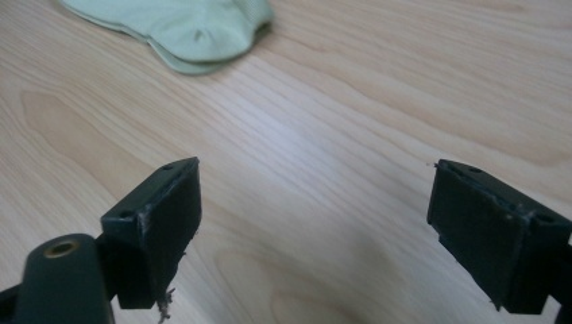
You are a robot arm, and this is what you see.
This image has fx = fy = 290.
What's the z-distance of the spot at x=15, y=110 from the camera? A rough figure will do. 18 centimetres.
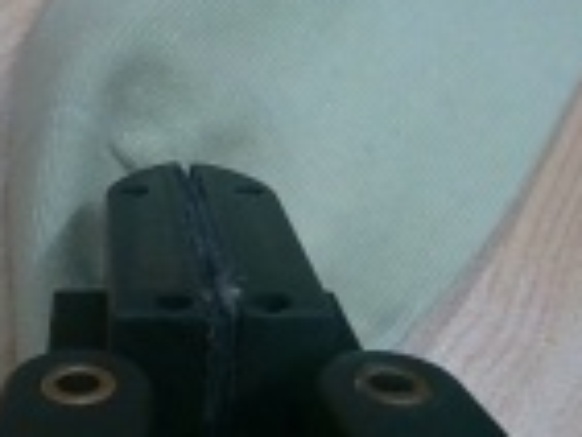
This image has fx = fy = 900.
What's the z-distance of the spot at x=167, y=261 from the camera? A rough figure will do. 8 centimetres.
